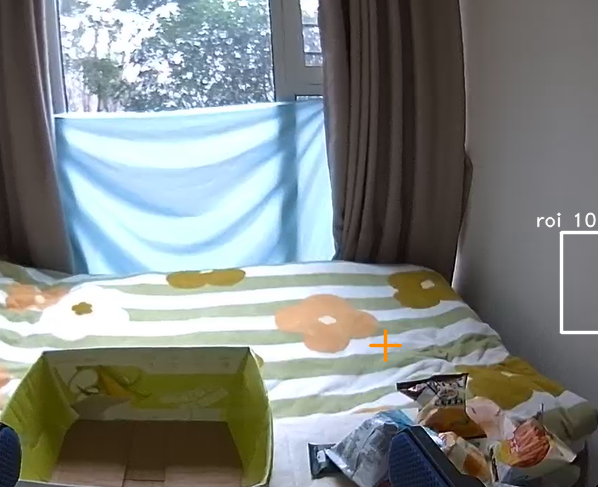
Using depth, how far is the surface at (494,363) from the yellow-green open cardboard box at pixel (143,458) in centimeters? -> around 87 cm
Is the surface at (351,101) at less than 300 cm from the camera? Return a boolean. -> true
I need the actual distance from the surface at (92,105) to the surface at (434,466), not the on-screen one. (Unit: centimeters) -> around 177 cm
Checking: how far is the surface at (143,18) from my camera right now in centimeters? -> around 147 cm
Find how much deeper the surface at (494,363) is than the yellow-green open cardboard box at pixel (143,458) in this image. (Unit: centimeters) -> around 51 cm
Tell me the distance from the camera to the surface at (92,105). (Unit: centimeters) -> around 154 cm
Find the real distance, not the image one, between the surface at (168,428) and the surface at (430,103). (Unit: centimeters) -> around 141 cm
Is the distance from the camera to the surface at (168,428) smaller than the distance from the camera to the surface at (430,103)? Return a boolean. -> true
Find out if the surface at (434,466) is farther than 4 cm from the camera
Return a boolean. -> true
